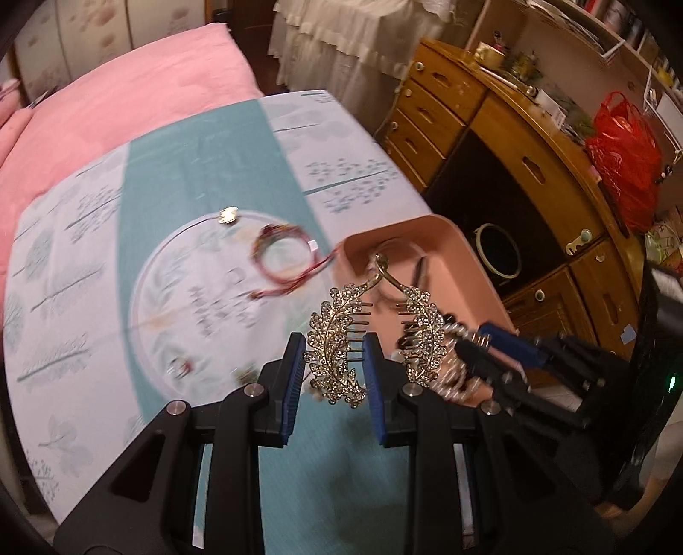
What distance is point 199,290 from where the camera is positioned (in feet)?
0.722

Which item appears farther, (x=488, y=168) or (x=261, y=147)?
(x=488, y=168)

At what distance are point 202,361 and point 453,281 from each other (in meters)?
0.261

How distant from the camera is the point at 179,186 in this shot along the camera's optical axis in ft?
0.874

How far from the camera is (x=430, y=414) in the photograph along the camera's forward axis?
0.065 meters

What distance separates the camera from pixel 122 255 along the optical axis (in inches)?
8.59

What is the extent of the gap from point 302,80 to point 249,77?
72.7 centimetres

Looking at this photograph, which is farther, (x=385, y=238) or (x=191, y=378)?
(x=385, y=238)

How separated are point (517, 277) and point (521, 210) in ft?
0.919

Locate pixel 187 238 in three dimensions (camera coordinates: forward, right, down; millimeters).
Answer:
(241, -153, -31)

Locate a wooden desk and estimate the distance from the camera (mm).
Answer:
[533, 170], 510 mm

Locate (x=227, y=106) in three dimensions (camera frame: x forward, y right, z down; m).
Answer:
(0.349, -0.178, -0.269)

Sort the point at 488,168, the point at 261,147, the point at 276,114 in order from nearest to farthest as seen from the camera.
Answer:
the point at 261,147 < the point at 276,114 < the point at 488,168

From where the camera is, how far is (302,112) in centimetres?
36.0

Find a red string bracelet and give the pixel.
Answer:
[281, 264]

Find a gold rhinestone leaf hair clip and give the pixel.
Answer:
(338, 346)

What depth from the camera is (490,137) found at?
1.958 ft

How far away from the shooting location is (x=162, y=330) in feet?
0.648

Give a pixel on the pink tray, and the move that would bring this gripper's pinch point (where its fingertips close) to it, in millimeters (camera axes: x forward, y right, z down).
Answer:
(430, 226), offset (122, 98, -77)

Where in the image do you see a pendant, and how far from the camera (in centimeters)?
(229, 215), 25.8 centimeters

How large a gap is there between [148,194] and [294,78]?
148.5 cm

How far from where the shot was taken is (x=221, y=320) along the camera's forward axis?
212mm
